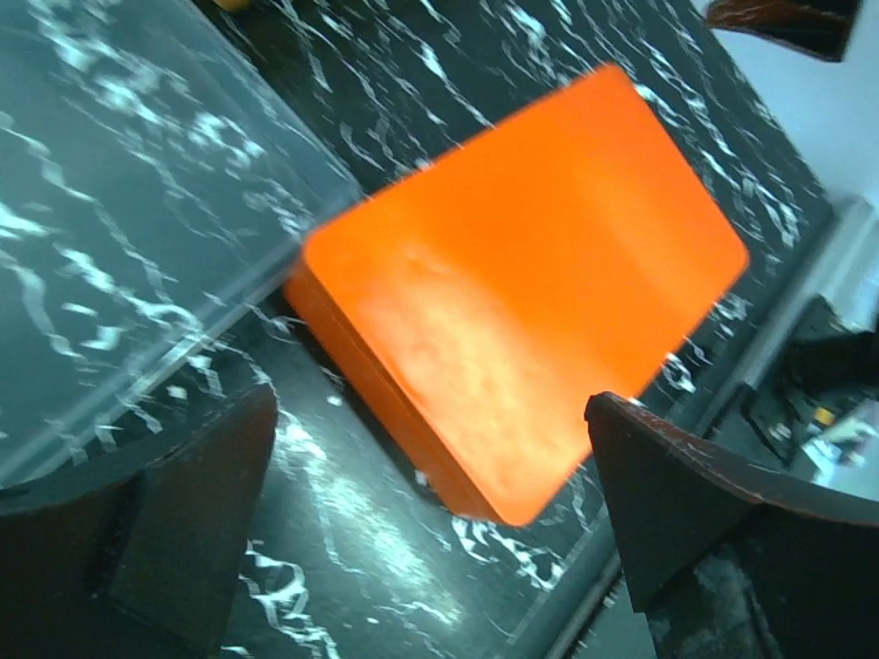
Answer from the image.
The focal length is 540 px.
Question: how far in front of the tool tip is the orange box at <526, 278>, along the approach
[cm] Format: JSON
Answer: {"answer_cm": 16.3}

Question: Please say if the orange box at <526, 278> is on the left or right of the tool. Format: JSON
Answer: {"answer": "right"}

